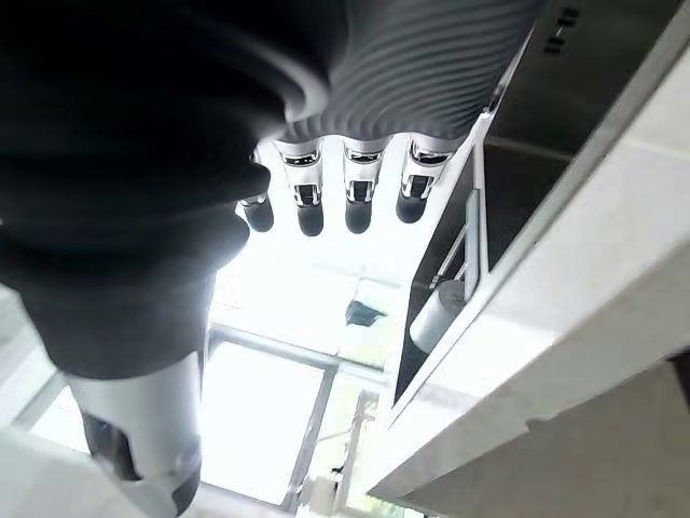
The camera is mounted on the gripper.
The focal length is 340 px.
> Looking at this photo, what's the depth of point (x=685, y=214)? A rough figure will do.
Roughly 7 centimeters from the viewpoint.
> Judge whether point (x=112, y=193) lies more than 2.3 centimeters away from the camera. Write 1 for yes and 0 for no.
1
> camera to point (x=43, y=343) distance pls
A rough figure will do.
7 centimeters, roughly.
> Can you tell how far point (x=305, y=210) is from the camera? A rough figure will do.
I'd say 18 centimeters.
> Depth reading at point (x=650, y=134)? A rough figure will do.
8 centimeters.
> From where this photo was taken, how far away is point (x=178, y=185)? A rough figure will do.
Its depth is about 5 centimeters.
